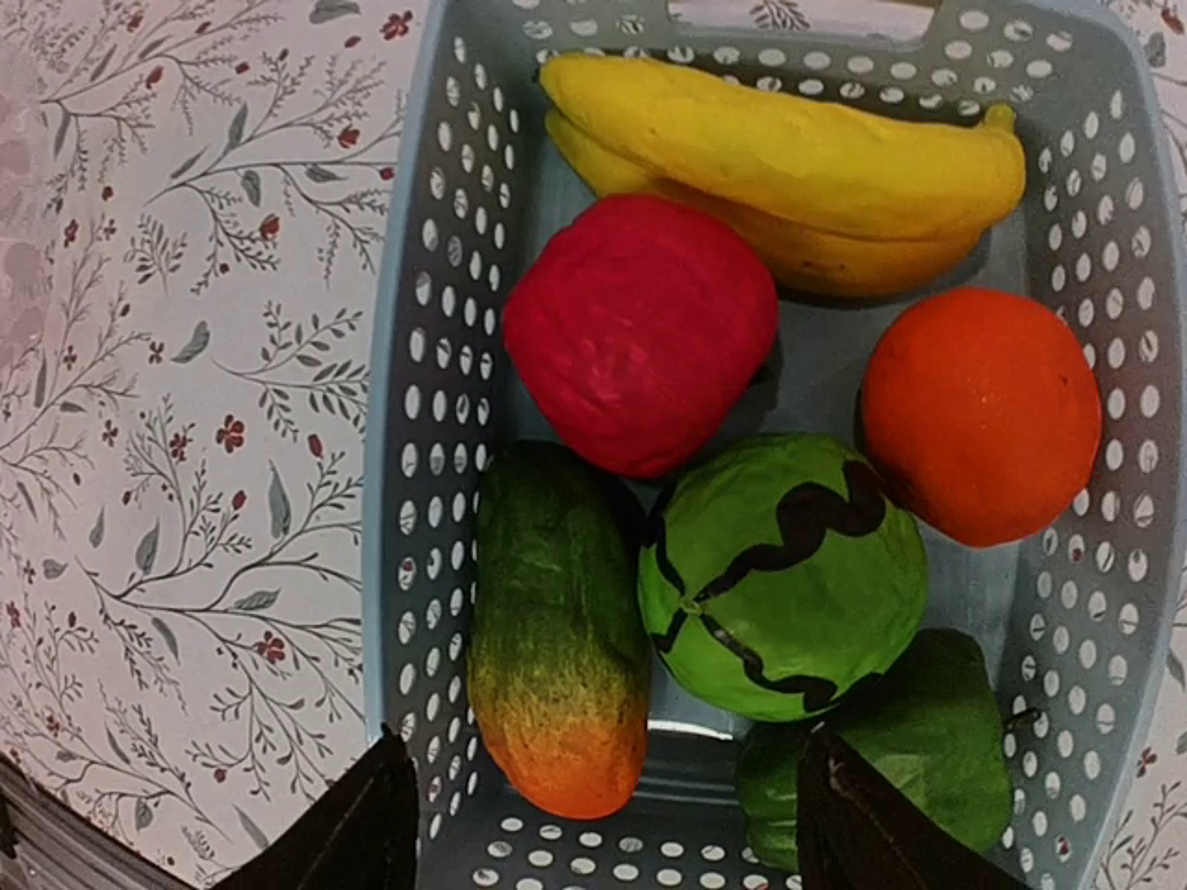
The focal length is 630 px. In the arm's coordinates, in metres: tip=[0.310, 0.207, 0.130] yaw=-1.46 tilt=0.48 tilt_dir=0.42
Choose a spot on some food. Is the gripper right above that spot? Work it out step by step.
Food: pixel (785, 573)
Spot straight below the gripper: (643, 645)
Gap right in the picture ≈ 0.034 m
Gap up in the picture ≈ 0.022 m
Picture right, in the arm's axes = (cos(yaw), sin(yaw)) = (cos(-1.46), sin(-1.46)) = (0.111, -0.994)
Picture up, in the arm's axes = (-sin(yaw), cos(yaw)) = (0.994, 0.111)
Move = gap right × picture right + gap up × picture up = 0.034 × (0.111, -0.994) + 0.022 × (0.994, 0.111) = (0.026, -0.031) m
New position = tip + move = (0.310, 0.207) + (0.026, -0.031) = (0.336, 0.176) m
Length of the move = √(0.026² + (-0.031)²) = 0.040 m
Lined up (within 0.02 m)? 0.040 ≥ 0.02, so no
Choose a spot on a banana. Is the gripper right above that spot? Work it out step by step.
Banana: pixel (822, 165)
Spot straight below the gripper: (643, 645)
Gap right in the picture ≈ 0.051 m
Gap up in the picture ≈ 0.122 m
Picture right, in the arm's axes = (cos(yaw), sin(yaw)) = (cos(-1.46), sin(-1.46)) = (0.111, -0.994)
Picture up, in the arm's axes = (-sin(yaw), cos(yaw)) = (0.994, 0.111)
Move = gap right × picture right + gap up × picture up = 0.051 × (0.111, -0.994) + 0.122 × (0.994, 0.111) = (0.127, -0.037) m
New position = tip + move = (0.310, 0.207) + (0.127, -0.037) = (0.437, 0.170) m
Length of the move = √(0.127² + (-0.037)²) = 0.132 m
Lined up (within 0.02 m)? 0.132 ≥ 0.02, so no
